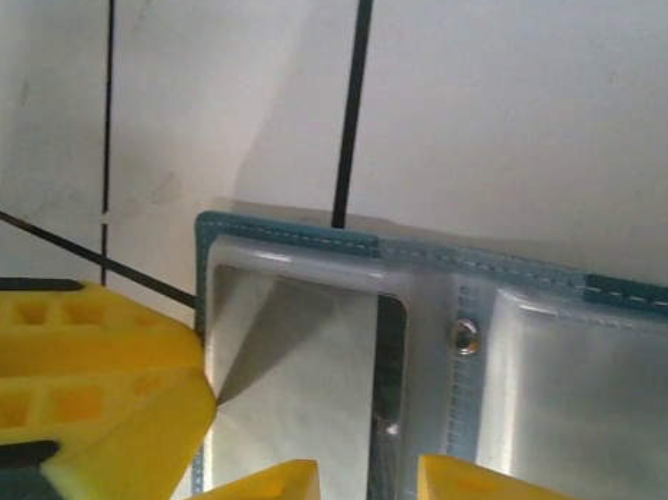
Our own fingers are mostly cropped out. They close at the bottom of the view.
Query: What's the distance between the gripper's fingertips and the rivet at (467, 337) (millimeters)?
Result: 31 millimetres
